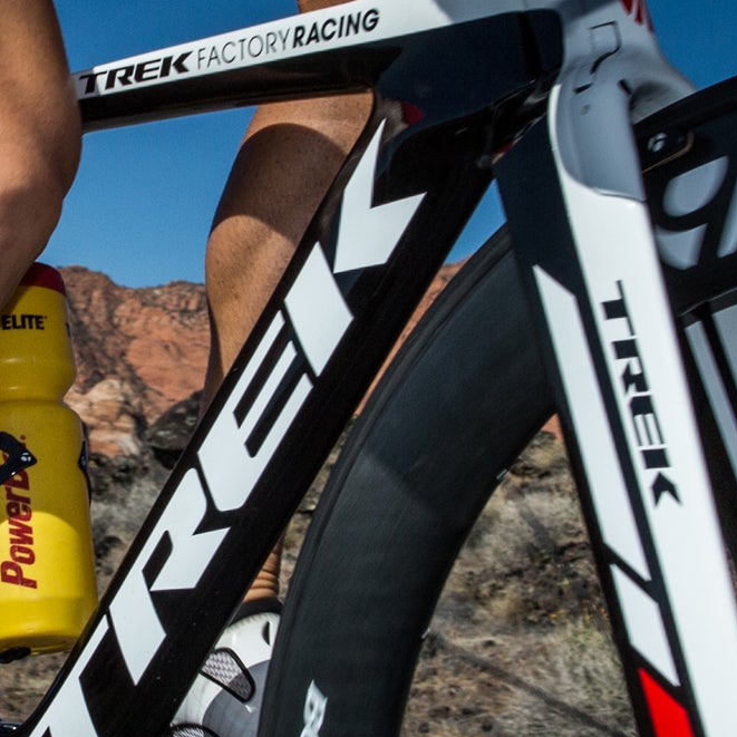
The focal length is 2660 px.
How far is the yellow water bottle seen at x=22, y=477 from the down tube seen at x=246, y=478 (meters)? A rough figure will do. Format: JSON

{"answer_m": 0.2}

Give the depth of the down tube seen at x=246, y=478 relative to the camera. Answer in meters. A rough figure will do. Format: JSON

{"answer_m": 1.4}

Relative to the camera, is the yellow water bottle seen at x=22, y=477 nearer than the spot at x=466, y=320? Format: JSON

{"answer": false}

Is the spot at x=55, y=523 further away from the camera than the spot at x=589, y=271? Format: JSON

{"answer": true}

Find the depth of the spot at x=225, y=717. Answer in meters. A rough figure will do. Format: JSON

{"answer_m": 1.6}

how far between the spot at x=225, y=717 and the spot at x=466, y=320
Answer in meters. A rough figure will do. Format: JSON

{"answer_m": 0.4}

